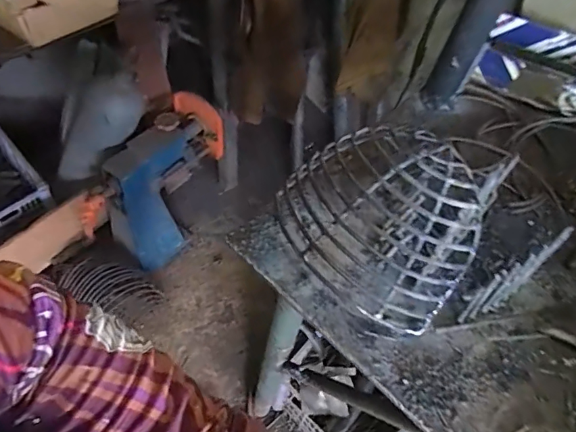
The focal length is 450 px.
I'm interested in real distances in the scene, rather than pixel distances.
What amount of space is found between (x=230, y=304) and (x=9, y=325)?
4.033 ft

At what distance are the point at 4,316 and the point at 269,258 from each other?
30.5cm

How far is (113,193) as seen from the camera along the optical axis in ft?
3.944

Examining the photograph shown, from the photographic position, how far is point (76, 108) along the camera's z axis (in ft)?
4.354

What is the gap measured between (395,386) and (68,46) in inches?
62.25

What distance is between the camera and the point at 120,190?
1.199 metres

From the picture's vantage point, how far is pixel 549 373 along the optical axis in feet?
1.603

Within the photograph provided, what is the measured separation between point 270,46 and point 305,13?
0.202 m

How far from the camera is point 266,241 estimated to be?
0.532m

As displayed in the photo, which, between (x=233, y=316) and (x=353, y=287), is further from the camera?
(x=233, y=316)

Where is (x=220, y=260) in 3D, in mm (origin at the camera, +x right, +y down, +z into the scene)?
(-233, 153, 1542)

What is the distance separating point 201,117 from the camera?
1.370 m

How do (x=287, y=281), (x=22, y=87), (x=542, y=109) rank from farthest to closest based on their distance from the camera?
(x=22, y=87)
(x=542, y=109)
(x=287, y=281)

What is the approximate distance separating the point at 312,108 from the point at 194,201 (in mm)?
587

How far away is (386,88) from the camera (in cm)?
133.8

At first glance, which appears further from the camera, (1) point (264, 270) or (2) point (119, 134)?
(2) point (119, 134)

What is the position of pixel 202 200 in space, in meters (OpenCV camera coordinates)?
(-0.340, -0.063, 1.772)

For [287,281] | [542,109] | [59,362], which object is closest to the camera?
[59,362]

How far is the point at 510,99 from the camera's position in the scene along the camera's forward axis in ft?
2.415

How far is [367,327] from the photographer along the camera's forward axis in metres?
0.492

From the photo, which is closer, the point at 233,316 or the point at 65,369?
the point at 65,369

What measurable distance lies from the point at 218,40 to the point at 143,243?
2.166 ft

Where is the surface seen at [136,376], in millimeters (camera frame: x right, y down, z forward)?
(-100, 107, 295)
